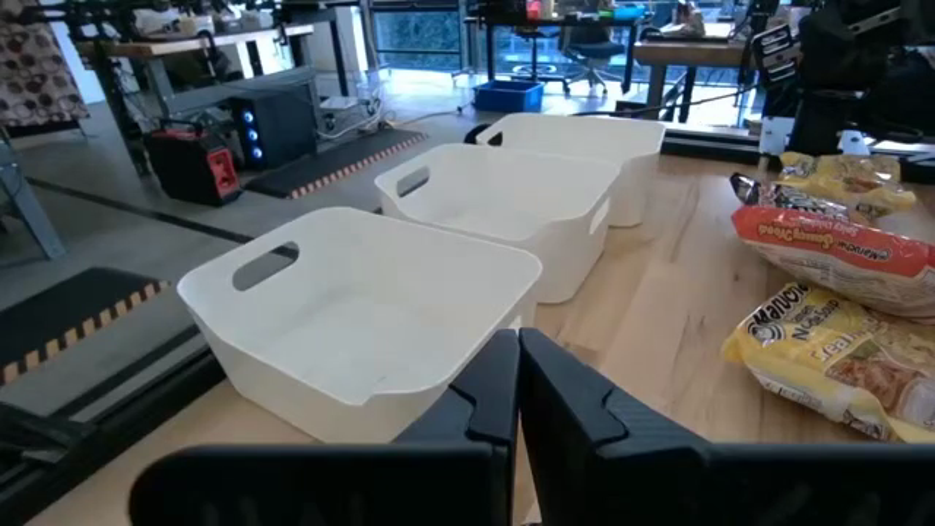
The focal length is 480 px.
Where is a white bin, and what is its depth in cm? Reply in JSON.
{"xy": [345, 341], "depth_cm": 34.8}
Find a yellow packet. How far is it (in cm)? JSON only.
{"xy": [852, 180], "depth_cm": 51.0}
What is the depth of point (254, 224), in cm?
249.6
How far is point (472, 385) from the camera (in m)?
0.075
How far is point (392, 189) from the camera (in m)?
0.444
